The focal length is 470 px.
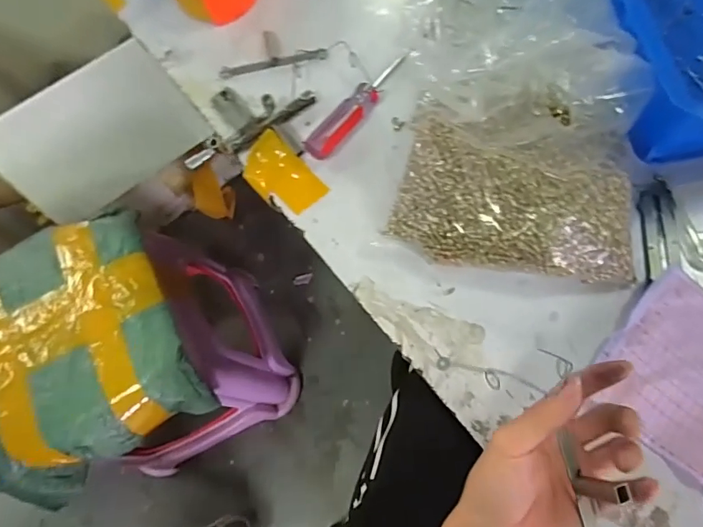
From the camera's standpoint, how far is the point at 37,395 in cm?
68.2

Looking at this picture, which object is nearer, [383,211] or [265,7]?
[383,211]

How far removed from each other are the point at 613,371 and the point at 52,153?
2.905 ft

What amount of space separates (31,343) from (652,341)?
755 millimetres

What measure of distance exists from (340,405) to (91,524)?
22.38 inches

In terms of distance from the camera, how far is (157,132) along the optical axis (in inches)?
34.34

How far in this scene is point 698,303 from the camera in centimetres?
38.3

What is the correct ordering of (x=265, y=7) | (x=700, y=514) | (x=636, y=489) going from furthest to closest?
(x=265, y=7) > (x=700, y=514) > (x=636, y=489)

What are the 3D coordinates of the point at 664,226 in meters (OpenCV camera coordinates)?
(0.301, -0.035, 0.420)

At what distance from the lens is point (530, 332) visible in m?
0.404

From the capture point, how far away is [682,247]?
408mm

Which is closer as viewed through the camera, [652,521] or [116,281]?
[652,521]

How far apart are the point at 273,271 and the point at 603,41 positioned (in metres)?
0.968

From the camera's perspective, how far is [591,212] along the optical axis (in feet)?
1.212

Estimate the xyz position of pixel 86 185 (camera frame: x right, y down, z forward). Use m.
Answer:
(-0.447, -0.133, 0.872)

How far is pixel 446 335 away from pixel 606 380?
150 mm

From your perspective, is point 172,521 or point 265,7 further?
point 172,521

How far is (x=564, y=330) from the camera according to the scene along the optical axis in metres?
0.403

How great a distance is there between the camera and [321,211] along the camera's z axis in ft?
1.539

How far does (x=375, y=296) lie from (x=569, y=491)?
8.66 inches

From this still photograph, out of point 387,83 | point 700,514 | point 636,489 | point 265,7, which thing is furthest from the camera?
point 265,7

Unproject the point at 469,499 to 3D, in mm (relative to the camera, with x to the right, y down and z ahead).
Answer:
(78, 153, 302)

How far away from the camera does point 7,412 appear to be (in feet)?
2.214
